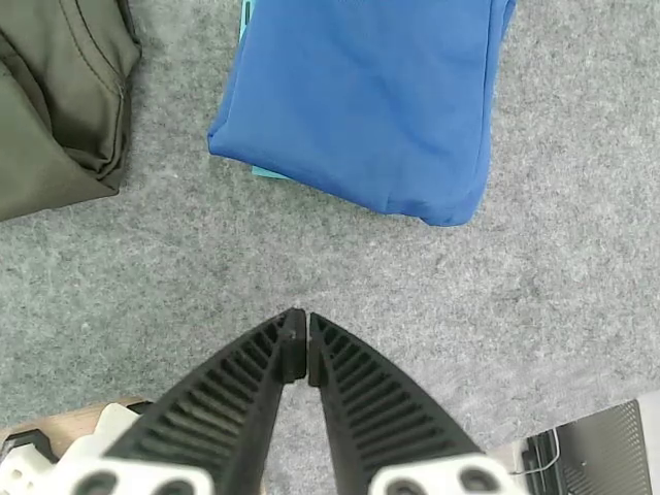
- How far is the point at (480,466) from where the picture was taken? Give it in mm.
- About 77mm from the camera.
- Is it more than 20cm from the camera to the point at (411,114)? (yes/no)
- Yes.
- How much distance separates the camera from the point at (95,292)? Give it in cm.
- I'd estimate 24cm.
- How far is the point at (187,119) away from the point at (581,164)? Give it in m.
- Somewhere around 0.27m.
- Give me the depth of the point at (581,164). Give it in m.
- I'd estimate 0.34m.
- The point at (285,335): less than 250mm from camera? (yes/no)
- Yes.
